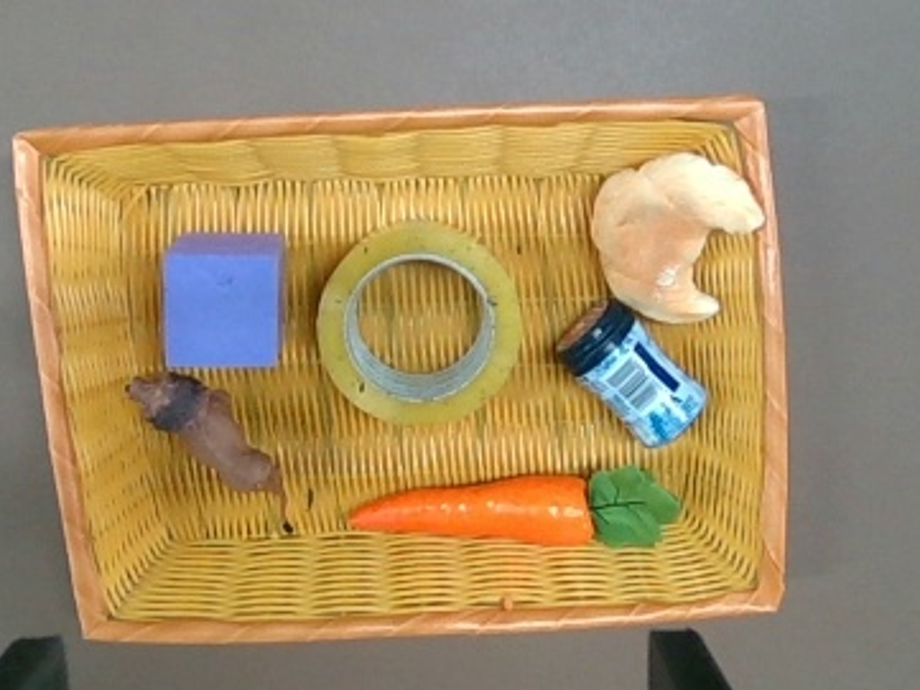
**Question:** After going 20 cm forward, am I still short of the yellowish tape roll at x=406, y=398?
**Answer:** Yes

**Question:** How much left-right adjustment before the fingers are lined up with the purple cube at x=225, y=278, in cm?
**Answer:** 9.1 cm to the left, approximately.

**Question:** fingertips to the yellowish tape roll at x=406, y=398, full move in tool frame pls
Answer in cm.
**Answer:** It's 0.3 cm to the right, 4.5 cm down and 38.2 cm forward in the gripper's frame.

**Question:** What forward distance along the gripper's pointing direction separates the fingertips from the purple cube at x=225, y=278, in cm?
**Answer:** 35.7 cm forward.

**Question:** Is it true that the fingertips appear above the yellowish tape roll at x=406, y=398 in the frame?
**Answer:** No.

